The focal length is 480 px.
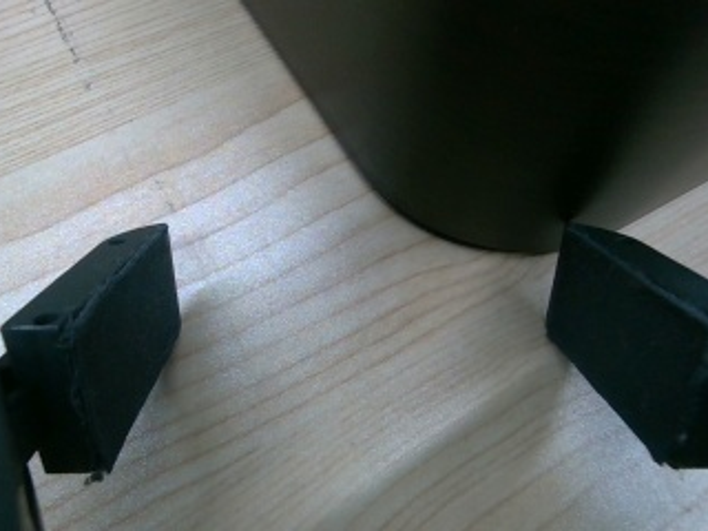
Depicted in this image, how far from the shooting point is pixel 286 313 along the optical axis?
0.100 meters

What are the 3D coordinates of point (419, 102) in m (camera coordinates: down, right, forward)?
(-0.027, 0.011, 0.080)

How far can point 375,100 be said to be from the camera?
91mm

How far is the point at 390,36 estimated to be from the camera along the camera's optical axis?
0.076 meters

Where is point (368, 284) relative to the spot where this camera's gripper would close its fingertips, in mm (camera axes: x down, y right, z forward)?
(2, -2, -8)

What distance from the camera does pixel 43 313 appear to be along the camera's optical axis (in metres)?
0.061

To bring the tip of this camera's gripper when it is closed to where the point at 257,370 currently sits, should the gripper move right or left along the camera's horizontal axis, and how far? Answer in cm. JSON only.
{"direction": "left", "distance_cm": 2.4}

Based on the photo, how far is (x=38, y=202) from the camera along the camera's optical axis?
4.26 inches

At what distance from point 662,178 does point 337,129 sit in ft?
0.222

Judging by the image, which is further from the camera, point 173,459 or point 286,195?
point 286,195

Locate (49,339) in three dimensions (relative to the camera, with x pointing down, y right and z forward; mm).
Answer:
(9, -38, 59)

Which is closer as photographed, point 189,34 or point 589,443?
point 589,443

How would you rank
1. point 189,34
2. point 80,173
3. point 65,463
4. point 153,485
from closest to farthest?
1. point 65,463
2. point 153,485
3. point 80,173
4. point 189,34

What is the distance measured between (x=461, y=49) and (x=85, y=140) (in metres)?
0.095

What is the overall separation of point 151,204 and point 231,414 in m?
0.052

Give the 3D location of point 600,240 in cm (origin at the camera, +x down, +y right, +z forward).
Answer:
(-0.4, 4.1, 8.1)

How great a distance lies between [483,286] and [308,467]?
0.052m

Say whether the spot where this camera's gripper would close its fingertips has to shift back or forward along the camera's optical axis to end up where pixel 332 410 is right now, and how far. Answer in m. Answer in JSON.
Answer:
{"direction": "back", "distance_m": 0.019}

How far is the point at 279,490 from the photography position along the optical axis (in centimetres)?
8.7

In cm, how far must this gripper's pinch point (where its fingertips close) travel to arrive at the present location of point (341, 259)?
1.0

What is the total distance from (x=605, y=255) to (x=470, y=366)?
0.034 meters

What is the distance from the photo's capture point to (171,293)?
9.2 centimetres

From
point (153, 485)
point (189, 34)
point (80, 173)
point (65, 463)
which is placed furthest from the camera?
point (189, 34)

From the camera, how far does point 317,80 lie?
112mm

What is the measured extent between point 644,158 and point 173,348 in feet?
0.301

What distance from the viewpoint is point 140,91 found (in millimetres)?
123

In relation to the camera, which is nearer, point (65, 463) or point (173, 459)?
point (65, 463)
